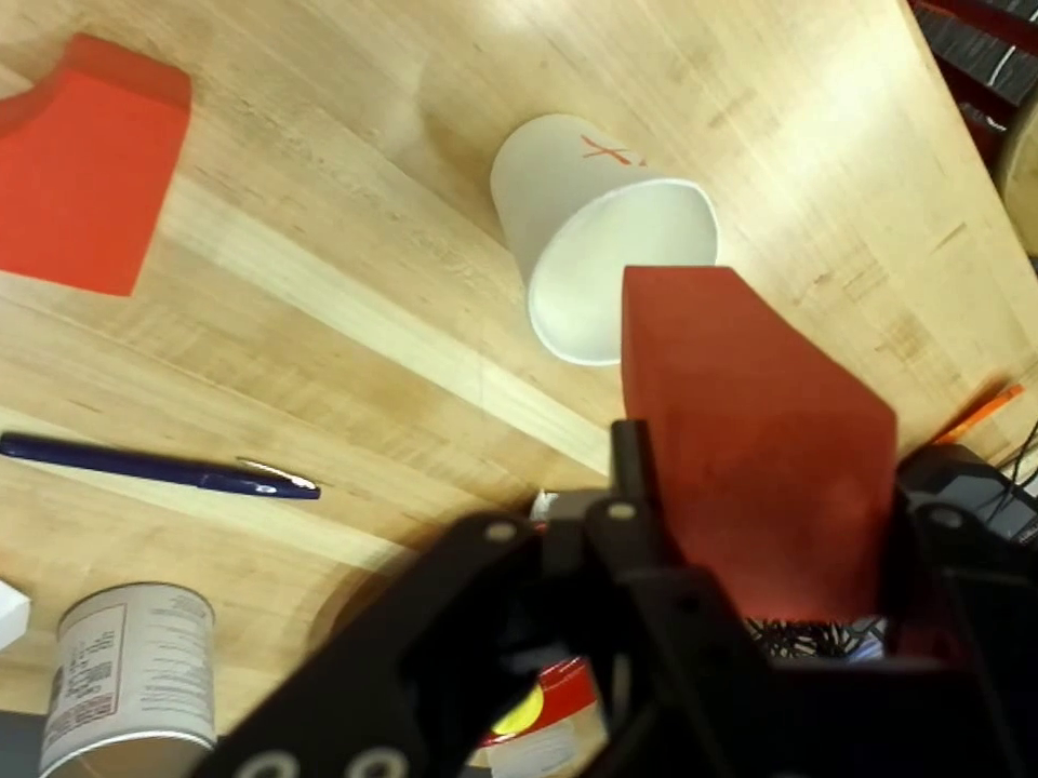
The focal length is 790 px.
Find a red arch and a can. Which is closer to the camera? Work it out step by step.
Red arch: pixel (42, 195), depth ≈ 25.2 cm
Can: pixel (134, 659), depth ≈ 39.3 cm
Compare the depths: 25.2 < 39.3
Answer: red arch
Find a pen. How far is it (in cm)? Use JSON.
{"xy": [157, 466], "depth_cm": 37.0}
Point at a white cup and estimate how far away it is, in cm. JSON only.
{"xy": [551, 200], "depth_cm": 28.4}
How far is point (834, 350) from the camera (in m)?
0.51
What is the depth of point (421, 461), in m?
0.44
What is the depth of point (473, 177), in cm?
34.3
